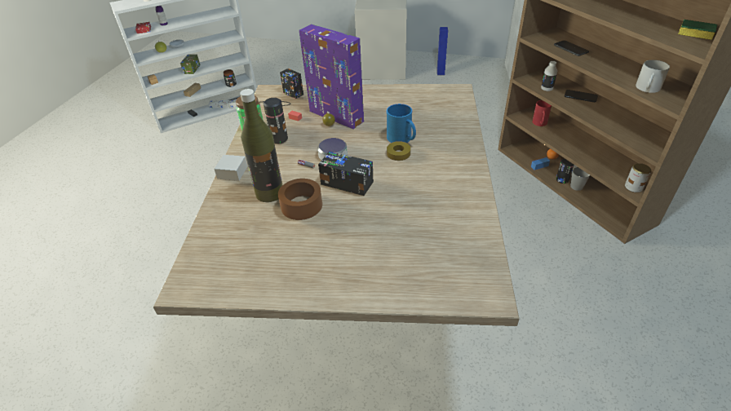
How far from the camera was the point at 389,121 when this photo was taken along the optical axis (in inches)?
54.98

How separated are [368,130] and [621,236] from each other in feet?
4.67

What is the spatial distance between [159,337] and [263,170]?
1.12 metres

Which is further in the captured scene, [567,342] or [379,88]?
[567,342]

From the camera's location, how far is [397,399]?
1.70 meters

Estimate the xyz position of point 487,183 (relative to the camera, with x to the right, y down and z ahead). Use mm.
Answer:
(326, -60, 1284)

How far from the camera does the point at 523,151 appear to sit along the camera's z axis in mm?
2732

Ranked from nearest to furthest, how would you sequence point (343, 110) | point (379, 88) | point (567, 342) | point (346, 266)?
point (346, 266) < point (343, 110) < point (379, 88) < point (567, 342)

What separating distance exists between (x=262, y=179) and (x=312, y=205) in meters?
0.15

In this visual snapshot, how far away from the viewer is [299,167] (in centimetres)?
136.9

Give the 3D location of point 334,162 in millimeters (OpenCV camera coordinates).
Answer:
(-80, -112, 1260)

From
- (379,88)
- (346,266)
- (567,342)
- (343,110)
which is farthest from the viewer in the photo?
(567,342)

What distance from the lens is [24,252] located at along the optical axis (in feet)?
7.61

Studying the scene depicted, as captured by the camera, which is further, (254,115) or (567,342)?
(567,342)

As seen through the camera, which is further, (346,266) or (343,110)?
(343,110)

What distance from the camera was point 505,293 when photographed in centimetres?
101.5

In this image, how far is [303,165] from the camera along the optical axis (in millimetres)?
1368

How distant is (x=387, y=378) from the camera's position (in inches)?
69.35

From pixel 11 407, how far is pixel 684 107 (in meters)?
2.66

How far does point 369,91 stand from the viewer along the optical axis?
1.68 metres

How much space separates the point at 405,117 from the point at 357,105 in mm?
176

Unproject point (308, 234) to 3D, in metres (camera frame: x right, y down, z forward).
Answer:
(-0.138, 0.070, 1.168)

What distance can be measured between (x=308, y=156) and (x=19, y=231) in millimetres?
1906
